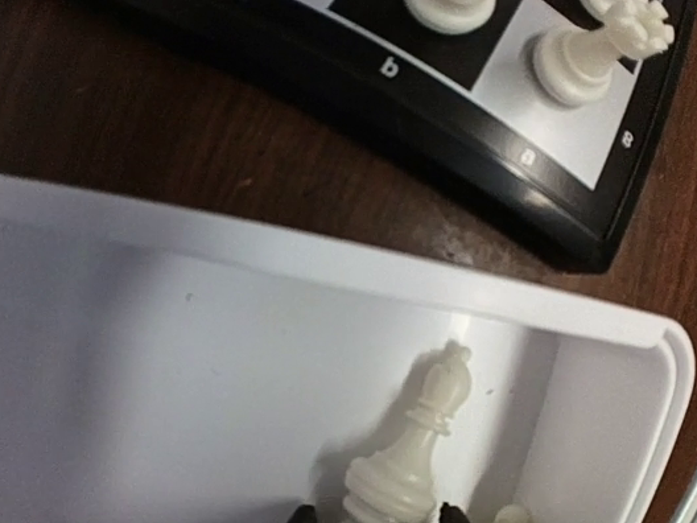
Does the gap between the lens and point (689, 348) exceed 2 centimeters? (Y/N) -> Y
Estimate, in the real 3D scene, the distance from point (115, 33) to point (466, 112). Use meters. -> around 0.081 meters
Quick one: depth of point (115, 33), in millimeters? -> around 86 millimeters
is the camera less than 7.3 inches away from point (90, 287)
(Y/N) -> Y
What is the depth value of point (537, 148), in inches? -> around 3.2 inches
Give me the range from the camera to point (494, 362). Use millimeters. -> around 94 millimeters
